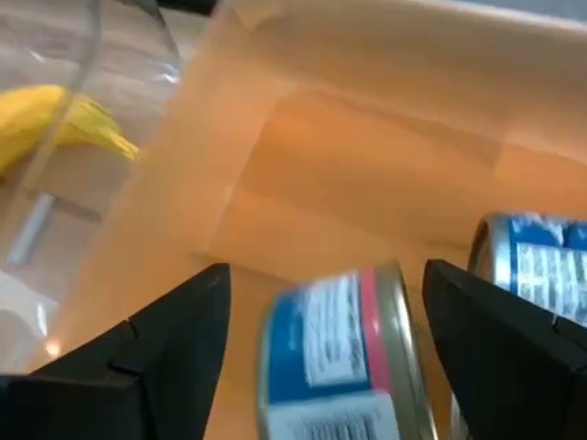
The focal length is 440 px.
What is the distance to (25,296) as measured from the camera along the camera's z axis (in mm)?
234

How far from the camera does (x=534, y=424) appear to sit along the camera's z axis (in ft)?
0.221

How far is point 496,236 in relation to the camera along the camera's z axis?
125 millimetres

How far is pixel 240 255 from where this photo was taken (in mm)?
217

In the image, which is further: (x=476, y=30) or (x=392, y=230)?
(x=392, y=230)

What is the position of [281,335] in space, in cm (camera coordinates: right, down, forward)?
(-0.4, 3.4, 13.0)

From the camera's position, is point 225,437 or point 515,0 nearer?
point 225,437

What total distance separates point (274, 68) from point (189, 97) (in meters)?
0.060

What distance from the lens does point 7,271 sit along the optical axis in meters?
0.240

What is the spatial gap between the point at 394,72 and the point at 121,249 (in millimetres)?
148

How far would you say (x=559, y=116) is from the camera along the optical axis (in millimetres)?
193

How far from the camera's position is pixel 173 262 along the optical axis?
0.204m

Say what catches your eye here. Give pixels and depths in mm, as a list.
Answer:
- tray floor (407,131): 218 mm

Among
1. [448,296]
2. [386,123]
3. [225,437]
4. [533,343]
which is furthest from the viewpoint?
[386,123]

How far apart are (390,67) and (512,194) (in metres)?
0.083

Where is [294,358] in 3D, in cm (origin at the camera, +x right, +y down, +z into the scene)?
(0.0, 3.8, 12.3)

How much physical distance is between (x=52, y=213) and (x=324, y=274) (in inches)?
6.16

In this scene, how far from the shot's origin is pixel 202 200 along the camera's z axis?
208 millimetres
